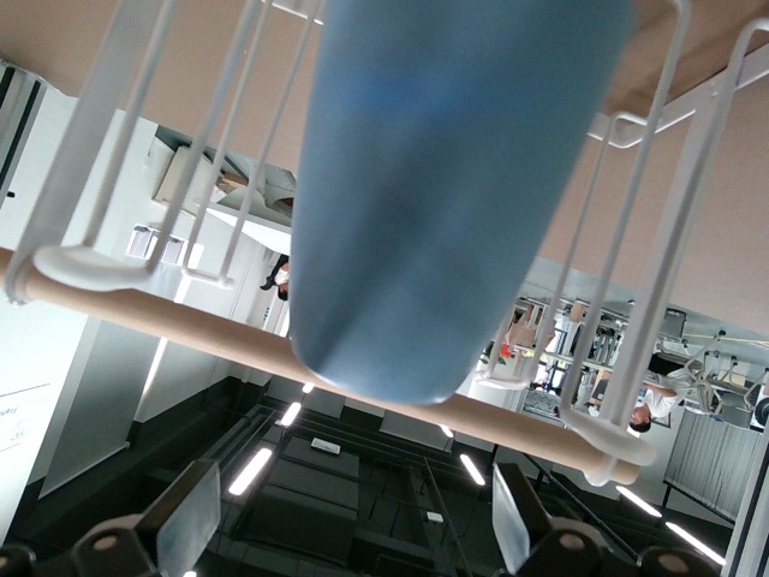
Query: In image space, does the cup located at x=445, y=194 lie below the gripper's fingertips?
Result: No.
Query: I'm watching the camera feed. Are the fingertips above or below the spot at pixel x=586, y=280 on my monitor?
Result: The fingertips appear below the spot at pixel x=586, y=280 in the image.
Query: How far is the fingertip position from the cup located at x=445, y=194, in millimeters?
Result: I'd put it at 104 mm.
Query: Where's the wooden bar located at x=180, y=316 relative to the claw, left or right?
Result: Left, I think.
